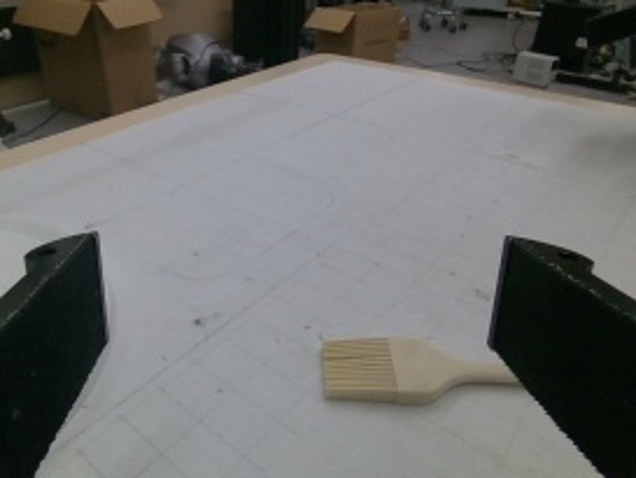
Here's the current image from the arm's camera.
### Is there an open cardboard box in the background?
Yes, there is an open cardboard box in the background.

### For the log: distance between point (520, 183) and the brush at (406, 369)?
roughly 23 cm

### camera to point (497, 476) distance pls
roughly 19 cm

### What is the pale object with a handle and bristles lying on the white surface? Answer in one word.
Brush

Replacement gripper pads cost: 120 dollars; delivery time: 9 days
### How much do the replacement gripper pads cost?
120 dollars

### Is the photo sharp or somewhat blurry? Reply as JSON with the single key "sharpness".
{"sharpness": "somewhat blurry"}

